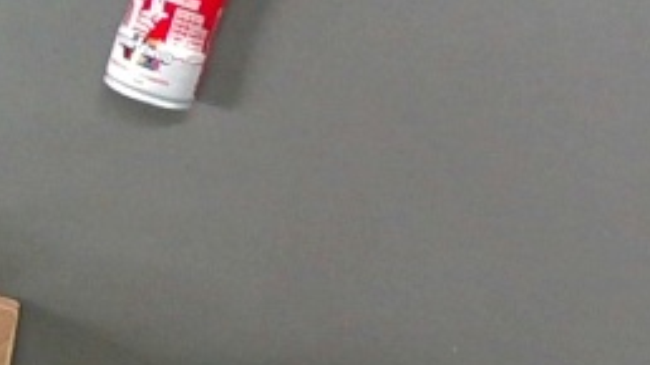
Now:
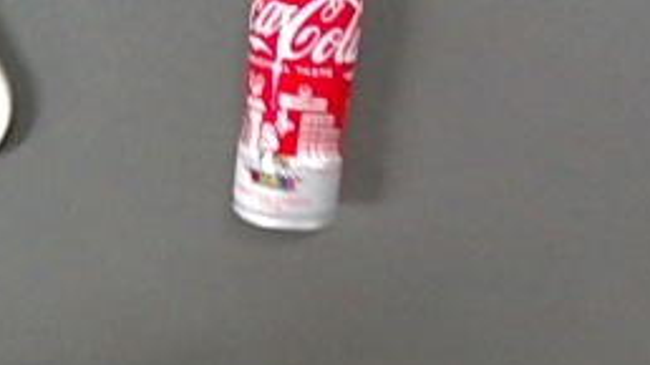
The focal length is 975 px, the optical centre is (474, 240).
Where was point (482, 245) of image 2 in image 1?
[313, 163]
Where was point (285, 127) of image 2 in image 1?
[160, 15]
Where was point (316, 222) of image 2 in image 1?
[171, 104]
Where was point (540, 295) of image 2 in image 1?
[354, 217]
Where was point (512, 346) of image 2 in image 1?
[322, 257]
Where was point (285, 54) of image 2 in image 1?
out of view
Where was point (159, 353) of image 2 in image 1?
[14, 200]
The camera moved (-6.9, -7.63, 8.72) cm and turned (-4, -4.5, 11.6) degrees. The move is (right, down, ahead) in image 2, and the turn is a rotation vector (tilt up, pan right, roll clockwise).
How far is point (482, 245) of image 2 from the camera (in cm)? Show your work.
In image 1: (313, 163)
Lens distortion: small
Without the rotation = (313, 163) rotated by (4, 4.5, -11.6) degrees = (371, 122)
Shift in y = 122 - 245 = -123 px
Pixels from centre = 122 - 240 = -118 px
Depth = (focal length × move down - pixels from centre × move ahead) / shift = (975 × (-7.63) - (-118) × 8.72) / (-123) = (-7439.25 - (-1028.96)) / (-123) = -6410.29 / (-123) = 52.1 cm
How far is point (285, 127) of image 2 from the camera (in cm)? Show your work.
In image 1: (160, 15)
Lens distortion: small
Without the rotation = (160, 15) rotated by (4, 4.5, -11.6) degrees = (193, 9)
Shift in y = 9 - 127 = -118 px
Pixels from centre = 9 - 240 = -231 px
Depth = (focal length × move down - pixels from centre × move ahead) / shift = (975 × (-7.63) - (-231) × 8.72) / (-118) = (-7439.25 - (-2014.32)) / (-118) = -5424.93 / (-118) = 46.0 cm
